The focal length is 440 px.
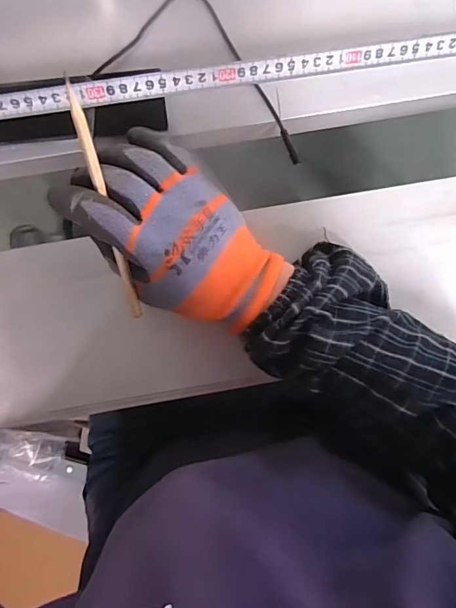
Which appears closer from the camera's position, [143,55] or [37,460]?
[143,55]

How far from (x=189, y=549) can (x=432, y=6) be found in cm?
43.8

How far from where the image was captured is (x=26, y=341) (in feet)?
1.23

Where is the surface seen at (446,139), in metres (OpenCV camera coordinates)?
(0.453, -0.342, 0.907)

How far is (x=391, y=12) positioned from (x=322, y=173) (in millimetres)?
597

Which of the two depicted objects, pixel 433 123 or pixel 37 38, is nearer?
pixel 37 38

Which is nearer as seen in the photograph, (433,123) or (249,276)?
(249,276)

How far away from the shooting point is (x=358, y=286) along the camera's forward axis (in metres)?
0.33

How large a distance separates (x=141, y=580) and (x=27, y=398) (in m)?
0.20

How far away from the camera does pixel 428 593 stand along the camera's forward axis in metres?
0.22

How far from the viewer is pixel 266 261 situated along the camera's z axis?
1.077 ft

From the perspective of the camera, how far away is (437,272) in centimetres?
38.1

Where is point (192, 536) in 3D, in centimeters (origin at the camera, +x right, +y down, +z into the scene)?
(-2.1, 14.2, 26.6)

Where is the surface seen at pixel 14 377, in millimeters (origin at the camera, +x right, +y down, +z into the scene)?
(-183, 63, 376)

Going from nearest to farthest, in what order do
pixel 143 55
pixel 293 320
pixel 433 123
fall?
1. pixel 293 320
2. pixel 143 55
3. pixel 433 123

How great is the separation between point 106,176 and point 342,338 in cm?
19.5

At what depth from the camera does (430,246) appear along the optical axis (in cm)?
37.8

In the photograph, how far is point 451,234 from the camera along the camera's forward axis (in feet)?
1.24

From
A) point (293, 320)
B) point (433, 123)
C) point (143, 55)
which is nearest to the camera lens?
point (293, 320)

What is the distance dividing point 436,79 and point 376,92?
0.160 feet

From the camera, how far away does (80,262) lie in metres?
0.37

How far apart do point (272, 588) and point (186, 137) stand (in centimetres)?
32.4

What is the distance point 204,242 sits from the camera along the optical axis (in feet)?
0.97
